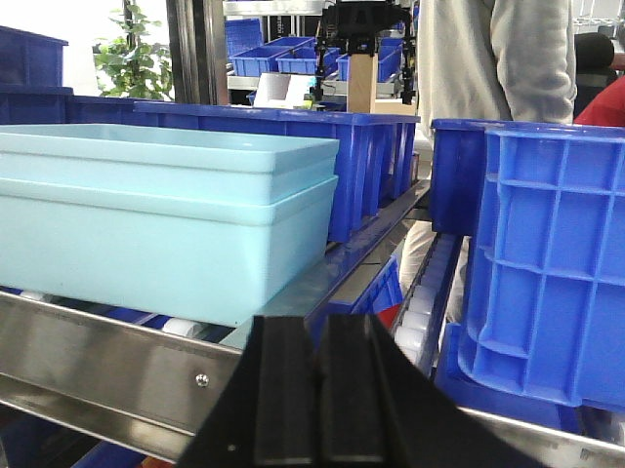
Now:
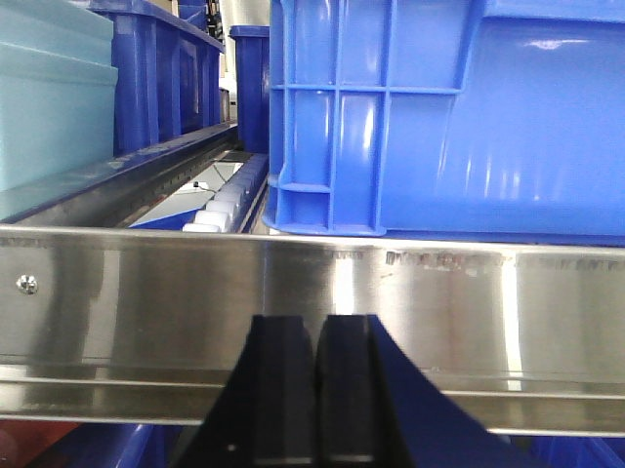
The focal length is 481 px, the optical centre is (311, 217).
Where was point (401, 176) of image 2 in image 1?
[602, 354]
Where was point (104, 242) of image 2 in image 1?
hidden
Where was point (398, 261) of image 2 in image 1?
[593, 459]
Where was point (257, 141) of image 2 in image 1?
[446, 220]
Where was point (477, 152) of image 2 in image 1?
out of view
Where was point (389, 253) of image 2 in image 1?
[584, 450]
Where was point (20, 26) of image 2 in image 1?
[285, 183]
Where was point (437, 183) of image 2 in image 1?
out of view
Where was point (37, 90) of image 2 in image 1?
[289, 223]
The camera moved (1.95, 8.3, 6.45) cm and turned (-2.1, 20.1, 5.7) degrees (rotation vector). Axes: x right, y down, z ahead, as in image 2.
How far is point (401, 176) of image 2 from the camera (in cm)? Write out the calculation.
Match in image 1: (602, 354)
Lens distortion: small
With the camera's turn undone = (602, 354) rotated by (2.1, -20.1, -5.7) degrees = (413, 301)
Shift in y = 301 - 176 = 125 px
Pixels from centre = 301 - 217 = 84 px
Depth = (focal length × move down - pixels from centre × move ahead) / shift = (481 × 8.3 - 84 × 6.45) / 125 = (3992.3 - 541.8) / 125 = 3450.5 / 125 = 27.6 cm
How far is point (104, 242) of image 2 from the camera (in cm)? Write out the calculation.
Match in image 1: hidden, so can't triangulate
Depth by eye ≈ 21.1 cm
